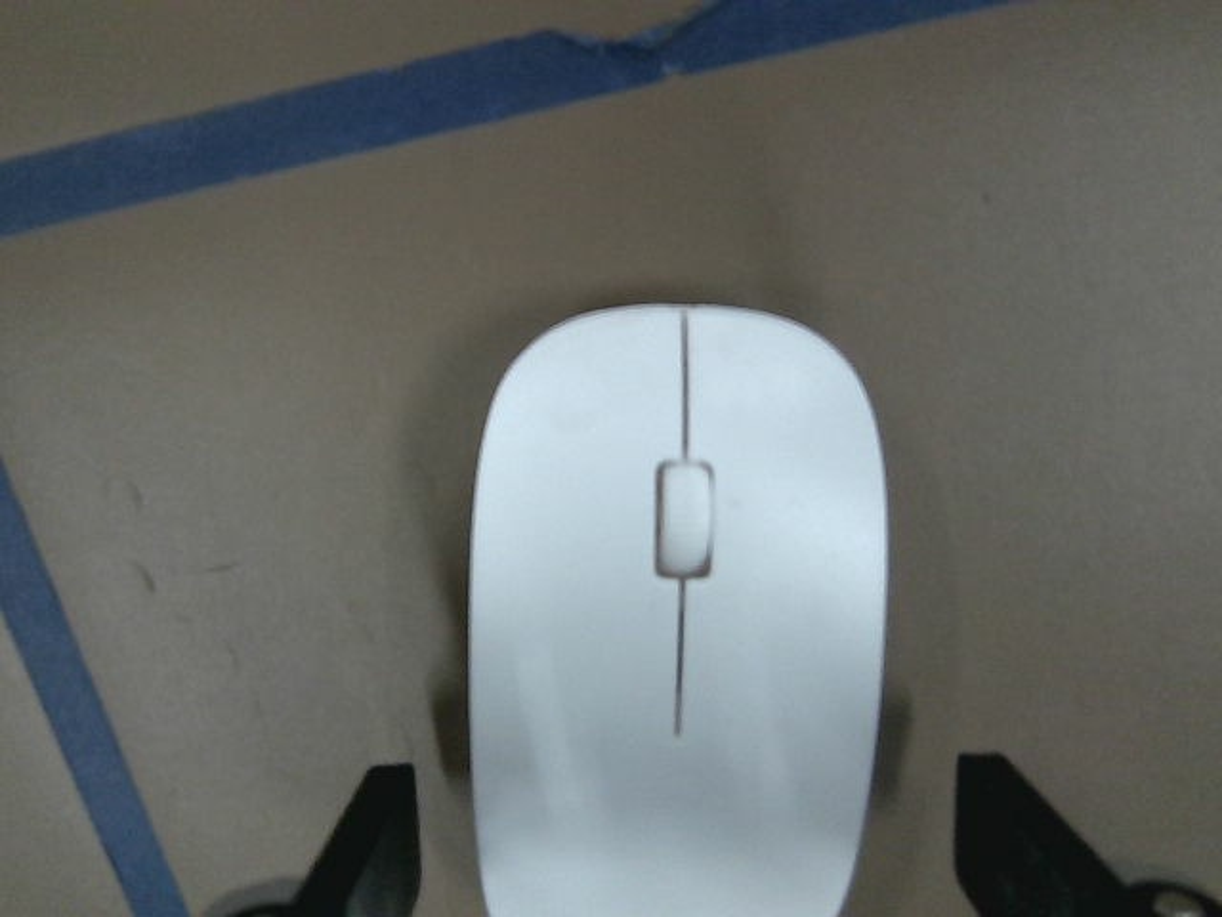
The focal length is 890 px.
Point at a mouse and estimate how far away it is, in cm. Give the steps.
Pixel: (680, 507)
Edge pixels: (470, 610), (884, 610)
Size in the image = 884 − 470 = 414 px
Real size ≈ 5.7 cm
Depth = focal length × real size / size in the image = 890 × 5.7 / 414 = 12.3 cm
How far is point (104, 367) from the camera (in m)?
0.132
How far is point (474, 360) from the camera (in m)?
0.133
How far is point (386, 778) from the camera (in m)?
0.138
